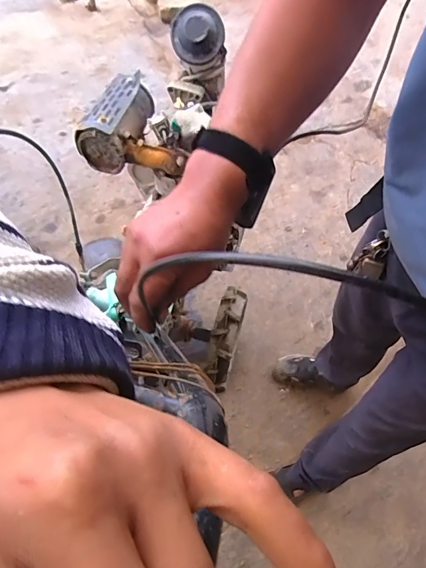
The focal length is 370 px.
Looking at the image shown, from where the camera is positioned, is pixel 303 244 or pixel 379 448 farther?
pixel 303 244

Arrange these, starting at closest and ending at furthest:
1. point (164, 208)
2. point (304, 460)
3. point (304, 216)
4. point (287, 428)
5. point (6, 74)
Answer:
point (164, 208) < point (304, 460) < point (287, 428) < point (304, 216) < point (6, 74)

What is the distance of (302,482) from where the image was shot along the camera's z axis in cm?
99.8

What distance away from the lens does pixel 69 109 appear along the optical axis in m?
1.998

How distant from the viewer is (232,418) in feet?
3.937

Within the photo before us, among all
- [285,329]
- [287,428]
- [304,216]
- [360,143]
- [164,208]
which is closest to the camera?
[164,208]

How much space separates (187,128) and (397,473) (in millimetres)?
1145

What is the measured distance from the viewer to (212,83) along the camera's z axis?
0.929 m

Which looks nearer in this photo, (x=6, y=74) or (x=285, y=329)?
(x=285, y=329)

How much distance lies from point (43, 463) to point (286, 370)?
1258 millimetres

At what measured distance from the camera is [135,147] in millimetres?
849

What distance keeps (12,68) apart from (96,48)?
1.394ft

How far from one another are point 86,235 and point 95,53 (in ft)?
3.554

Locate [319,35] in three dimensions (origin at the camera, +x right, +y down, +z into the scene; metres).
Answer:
(0.095, -0.211, 0.356)

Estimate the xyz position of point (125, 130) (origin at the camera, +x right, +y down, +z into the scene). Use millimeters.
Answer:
(-176, -310, 875)

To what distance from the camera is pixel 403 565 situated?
0.941 metres

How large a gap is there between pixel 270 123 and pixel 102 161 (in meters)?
0.579

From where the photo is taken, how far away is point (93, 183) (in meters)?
1.762

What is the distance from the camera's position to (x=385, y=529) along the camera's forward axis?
992 mm

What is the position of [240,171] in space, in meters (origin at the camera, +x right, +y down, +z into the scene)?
(0.027, -0.098, 0.359)

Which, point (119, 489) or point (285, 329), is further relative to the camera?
point (285, 329)

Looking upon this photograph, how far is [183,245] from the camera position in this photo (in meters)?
0.339

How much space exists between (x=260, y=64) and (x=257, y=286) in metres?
1.141
